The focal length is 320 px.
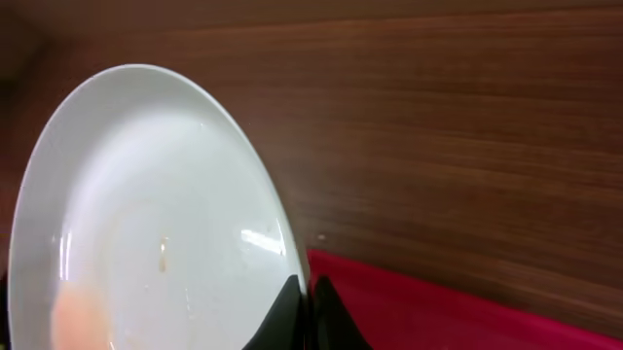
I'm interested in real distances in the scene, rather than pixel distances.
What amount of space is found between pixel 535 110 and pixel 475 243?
0.396 ft

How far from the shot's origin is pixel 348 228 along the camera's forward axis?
0.26 m

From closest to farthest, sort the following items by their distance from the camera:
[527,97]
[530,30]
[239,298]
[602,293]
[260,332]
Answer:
[260,332], [239,298], [602,293], [527,97], [530,30]

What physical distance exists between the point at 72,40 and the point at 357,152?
62.4cm

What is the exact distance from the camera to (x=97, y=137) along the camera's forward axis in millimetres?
146

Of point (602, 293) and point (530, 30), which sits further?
point (530, 30)

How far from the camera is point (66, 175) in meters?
0.15

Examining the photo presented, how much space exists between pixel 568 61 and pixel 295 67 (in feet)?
0.83

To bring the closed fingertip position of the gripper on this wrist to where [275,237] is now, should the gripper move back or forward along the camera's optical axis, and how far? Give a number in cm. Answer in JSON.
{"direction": "forward", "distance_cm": 1.9}

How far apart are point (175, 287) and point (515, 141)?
0.25m

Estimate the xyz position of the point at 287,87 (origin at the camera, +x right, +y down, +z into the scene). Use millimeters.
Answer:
(-23, -96, 351)

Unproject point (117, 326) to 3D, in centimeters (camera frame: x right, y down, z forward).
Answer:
(-8.5, 6.8, 13.9)

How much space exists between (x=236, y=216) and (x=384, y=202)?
162 millimetres

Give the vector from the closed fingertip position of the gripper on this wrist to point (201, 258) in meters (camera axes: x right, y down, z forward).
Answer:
(-0.043, -0.001, 0.033)

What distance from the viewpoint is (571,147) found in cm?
22.8

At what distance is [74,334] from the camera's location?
5.65 inches

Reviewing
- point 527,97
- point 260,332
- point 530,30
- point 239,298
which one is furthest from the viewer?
point 530,30

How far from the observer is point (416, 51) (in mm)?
315

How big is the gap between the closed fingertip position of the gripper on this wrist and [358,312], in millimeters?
149

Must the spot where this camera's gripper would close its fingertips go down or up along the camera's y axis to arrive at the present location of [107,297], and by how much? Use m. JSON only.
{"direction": "down", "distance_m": 0.021}

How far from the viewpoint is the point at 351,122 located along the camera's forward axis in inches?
11.91

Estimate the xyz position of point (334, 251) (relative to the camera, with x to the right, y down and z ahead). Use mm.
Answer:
(21, 62, 253)

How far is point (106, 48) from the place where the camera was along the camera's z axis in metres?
0.54

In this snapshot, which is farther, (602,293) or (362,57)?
(362,57)

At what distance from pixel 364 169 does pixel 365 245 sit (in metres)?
0.07

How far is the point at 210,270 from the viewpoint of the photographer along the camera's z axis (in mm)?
125

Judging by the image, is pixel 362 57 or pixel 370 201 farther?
pixel 362 57
